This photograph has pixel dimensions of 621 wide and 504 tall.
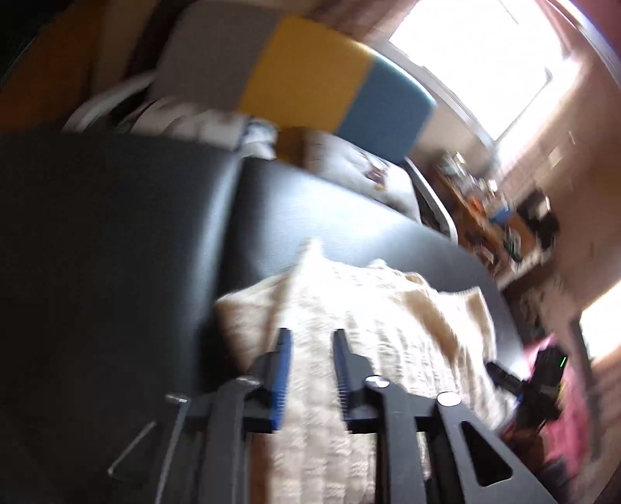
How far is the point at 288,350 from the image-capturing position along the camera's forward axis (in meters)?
0.104

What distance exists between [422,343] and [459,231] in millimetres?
1173

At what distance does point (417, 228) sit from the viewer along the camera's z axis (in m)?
0.533

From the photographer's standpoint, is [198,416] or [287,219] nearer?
[198,416]

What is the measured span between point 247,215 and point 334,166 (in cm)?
52.1

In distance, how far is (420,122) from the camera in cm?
83.5

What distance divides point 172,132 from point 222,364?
0.596m

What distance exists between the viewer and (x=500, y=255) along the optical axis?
1.384m

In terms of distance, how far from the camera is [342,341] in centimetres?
10.9

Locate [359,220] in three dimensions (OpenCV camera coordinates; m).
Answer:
(0.090, -0.091, 0.415)

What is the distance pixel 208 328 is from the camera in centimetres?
19.7

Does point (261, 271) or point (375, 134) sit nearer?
point (261, 271)

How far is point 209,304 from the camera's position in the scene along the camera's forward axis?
21.0 cm

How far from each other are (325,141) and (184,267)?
72.1 cm

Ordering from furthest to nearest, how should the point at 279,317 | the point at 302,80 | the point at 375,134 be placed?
the point at 375,134, the point at 302,80, the point at 279,317

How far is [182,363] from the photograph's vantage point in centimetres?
16.7

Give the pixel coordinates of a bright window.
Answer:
(484, 58)

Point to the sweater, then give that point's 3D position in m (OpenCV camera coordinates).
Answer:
(380, 310), at (0.071, 0.039, 0.228)

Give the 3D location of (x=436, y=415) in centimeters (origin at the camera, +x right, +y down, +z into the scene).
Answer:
(4.3, 4.9, 6.2)
